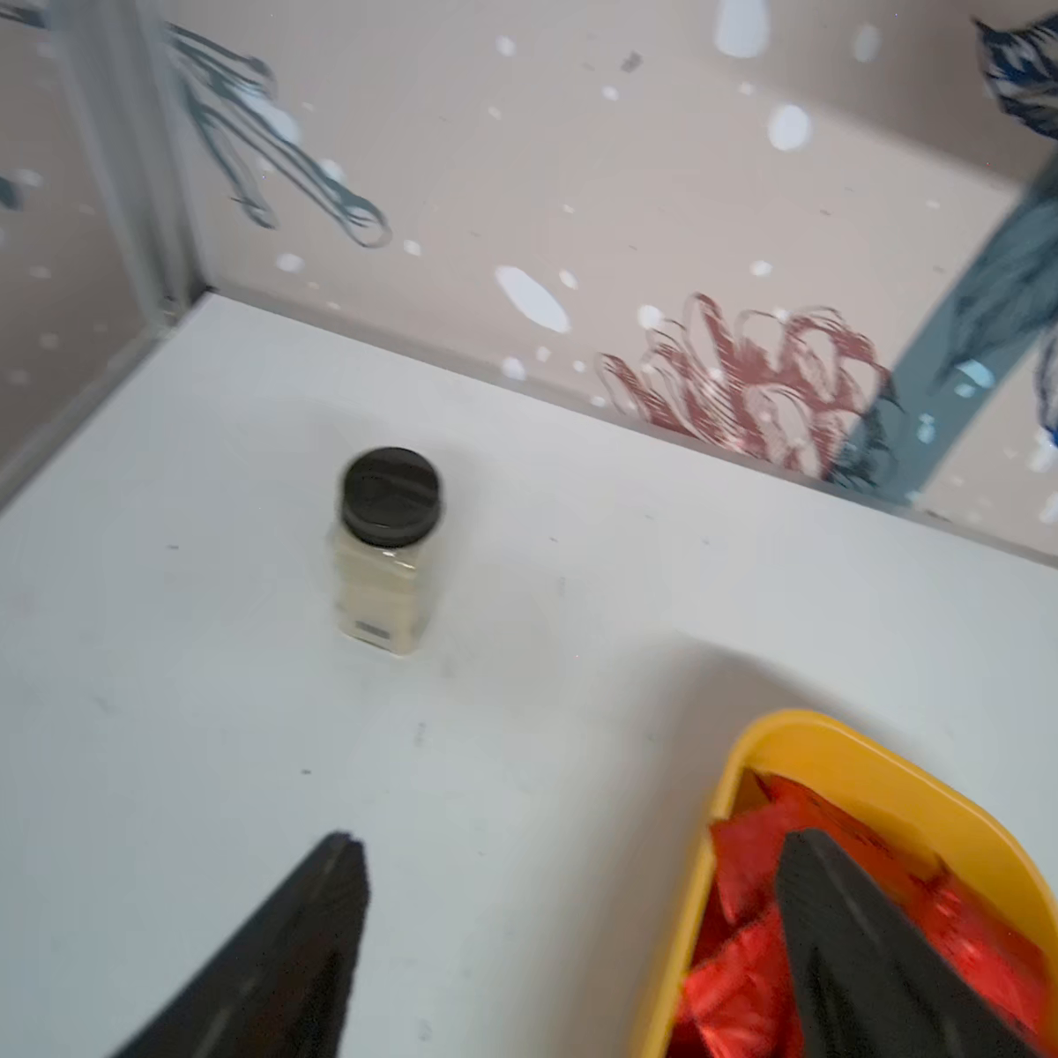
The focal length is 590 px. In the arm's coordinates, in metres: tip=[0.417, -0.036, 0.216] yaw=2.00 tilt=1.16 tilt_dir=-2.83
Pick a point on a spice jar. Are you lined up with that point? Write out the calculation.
Spice jar: pixel (390, 487)
Going straight down, the gripper lands at: (450, 962)
Offset right in the image ≈ -0.055 m
Offset up in the image ≈ 0.146 m
Image right, in the arm's axes = (cos(yaw), sin(yaw)) = (cos(2.00), sin(2.00)) = (-0.416, 0.909)
Image up, in the arm's axes = (-sin(yaw), cos(yaw)) = (-0.909, -0.416)
Move = offset right × image right + offset up × image up = -0.055 × (-0.416, 0.909) + 0.146 × (-0.909, -0.416) = (-0.110, -0.111) m
Target = tip + move = (0.417, -0.036) + (-0.110, -0.111) = (0.307, -0.147) m
Length of the move = √((-0.110)² + (-0.111)²) = 0.156 m
Lined up (within 0.02 m)? 0.156 ≥ 0.02, so no
